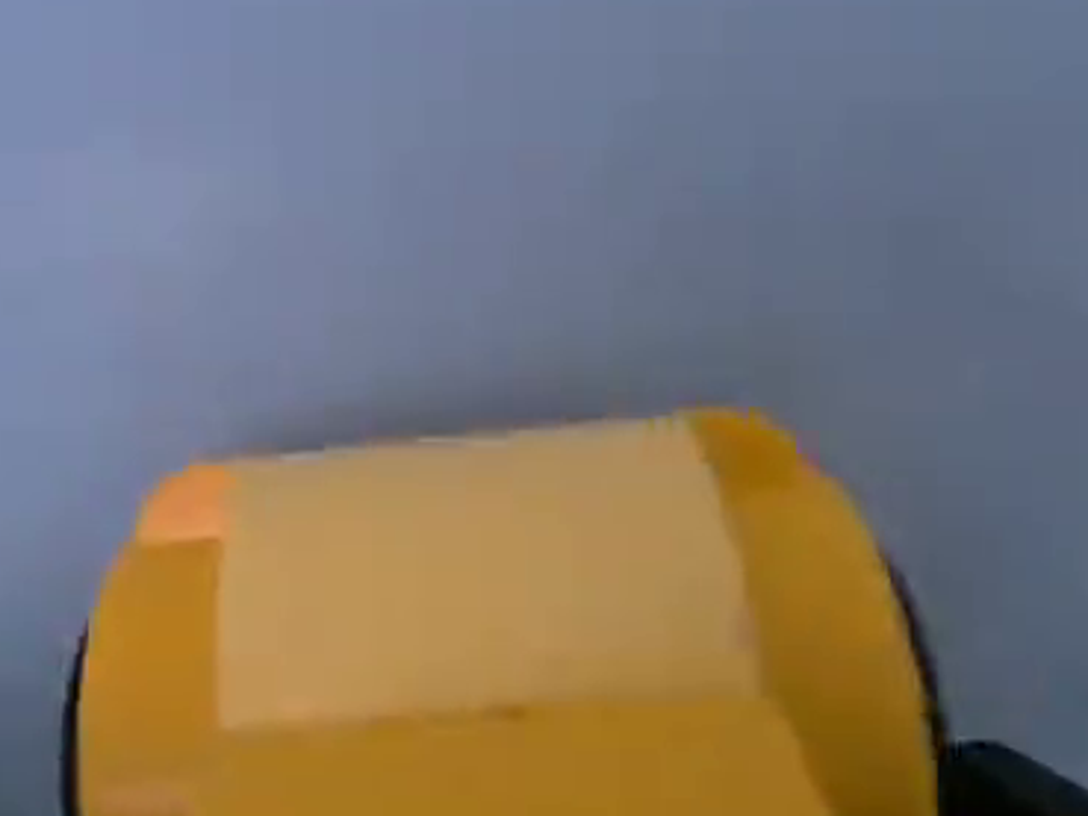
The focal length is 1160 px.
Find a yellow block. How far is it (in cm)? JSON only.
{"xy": [526, 567], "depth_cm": 7.6}
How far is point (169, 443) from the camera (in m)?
0.113
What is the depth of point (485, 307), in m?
0.111
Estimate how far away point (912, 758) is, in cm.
7.5
